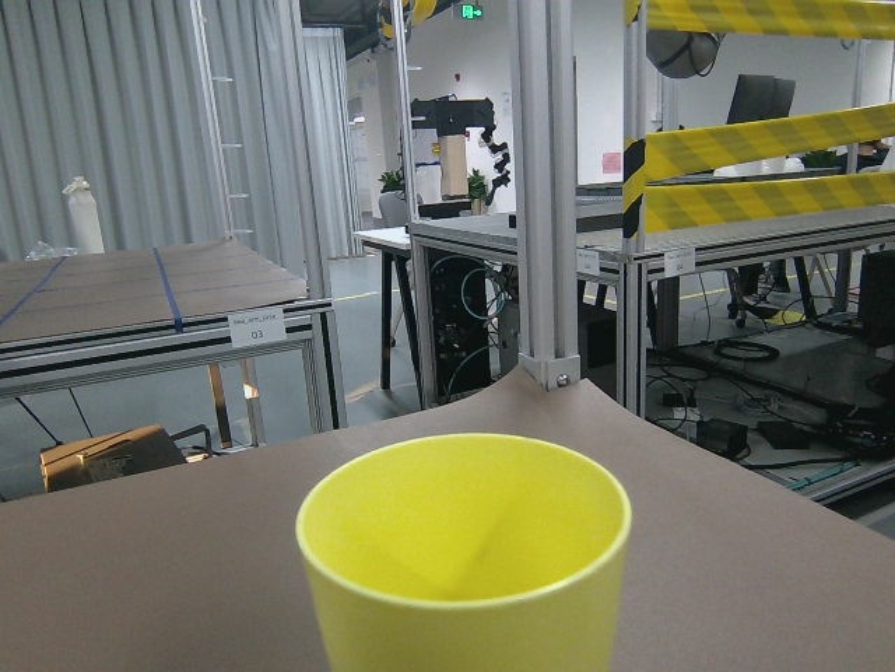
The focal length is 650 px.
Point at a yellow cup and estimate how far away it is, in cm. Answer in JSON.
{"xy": [464, 560], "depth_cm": 19.9}
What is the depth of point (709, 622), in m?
0.247
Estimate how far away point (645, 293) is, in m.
1.278
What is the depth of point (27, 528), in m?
0.346
